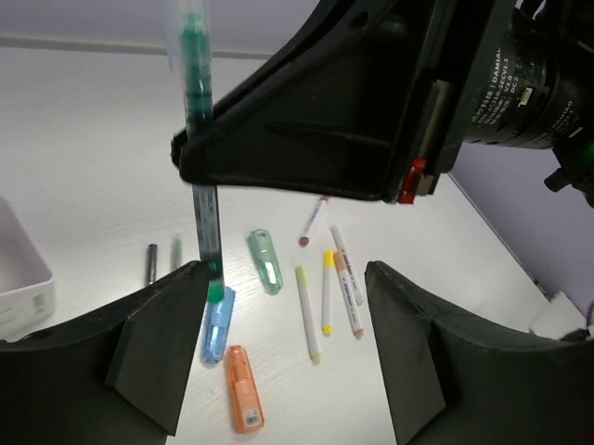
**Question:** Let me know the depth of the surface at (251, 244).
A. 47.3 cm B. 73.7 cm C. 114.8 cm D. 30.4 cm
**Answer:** A. 47.3 cm

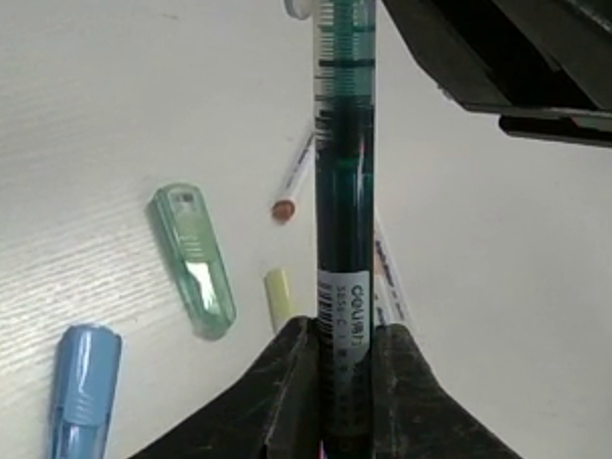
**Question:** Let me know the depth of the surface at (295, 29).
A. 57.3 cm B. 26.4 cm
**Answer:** A. 57.3 cm

